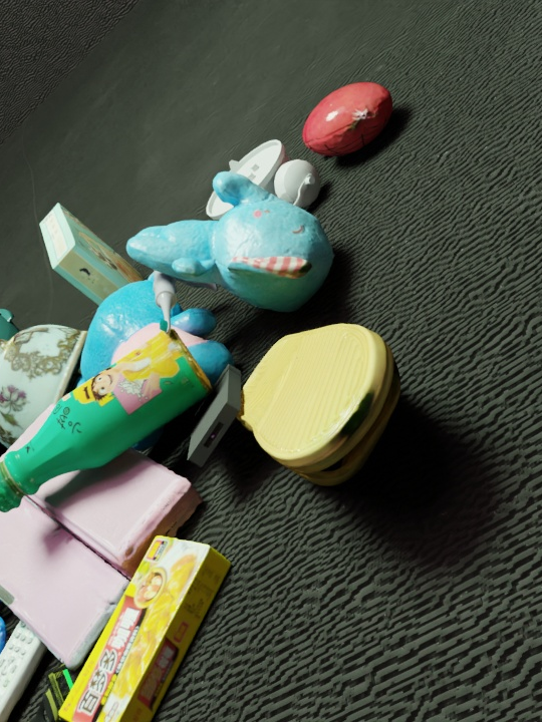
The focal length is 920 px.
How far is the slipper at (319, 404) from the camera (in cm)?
63.2
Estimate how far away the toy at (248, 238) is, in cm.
81.7
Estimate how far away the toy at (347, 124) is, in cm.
93.4
